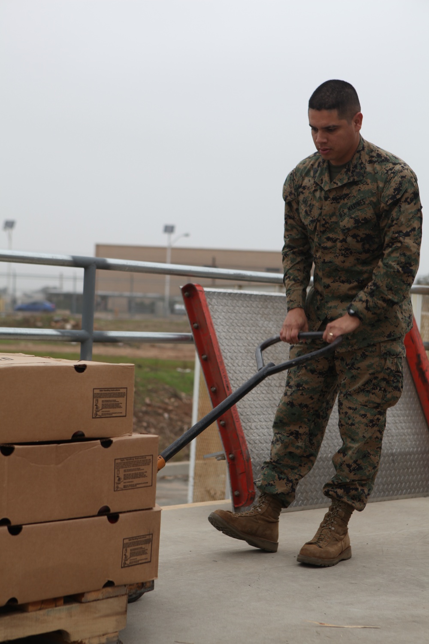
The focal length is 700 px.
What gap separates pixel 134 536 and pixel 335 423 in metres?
2.30

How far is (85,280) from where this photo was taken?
3.73m

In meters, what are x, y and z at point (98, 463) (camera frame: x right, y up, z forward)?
(-0.33, -0.40, 1.98)

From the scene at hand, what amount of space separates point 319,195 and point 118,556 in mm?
1700

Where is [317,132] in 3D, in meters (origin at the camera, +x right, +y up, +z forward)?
(0.42, 0.77, 2.83)

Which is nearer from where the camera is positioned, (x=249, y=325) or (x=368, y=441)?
(x=368, y=441)

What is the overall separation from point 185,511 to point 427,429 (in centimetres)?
179

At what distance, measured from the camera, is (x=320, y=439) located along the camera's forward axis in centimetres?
311

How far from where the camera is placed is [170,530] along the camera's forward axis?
3.27 metres

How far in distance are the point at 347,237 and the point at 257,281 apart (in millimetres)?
1591

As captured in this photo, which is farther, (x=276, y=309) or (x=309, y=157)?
(x=276, y=309)

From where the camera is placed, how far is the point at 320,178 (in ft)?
9.73

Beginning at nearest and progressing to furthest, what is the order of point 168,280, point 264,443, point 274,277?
point 264,443 < point 274,277 < point 168,280

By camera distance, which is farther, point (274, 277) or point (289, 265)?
point (274, 277)

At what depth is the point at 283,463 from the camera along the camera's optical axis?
9.99ft

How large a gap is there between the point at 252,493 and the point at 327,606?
41.7 inches

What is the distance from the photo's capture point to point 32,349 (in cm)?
2089

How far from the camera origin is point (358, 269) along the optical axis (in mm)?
2934

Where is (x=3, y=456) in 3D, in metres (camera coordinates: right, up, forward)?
(-0.55, -0.35, 1.82)

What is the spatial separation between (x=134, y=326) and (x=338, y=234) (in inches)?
924

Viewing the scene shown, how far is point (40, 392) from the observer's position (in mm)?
1910

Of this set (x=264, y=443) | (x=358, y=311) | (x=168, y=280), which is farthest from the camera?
(x=168, y=280)

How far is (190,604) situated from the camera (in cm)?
235
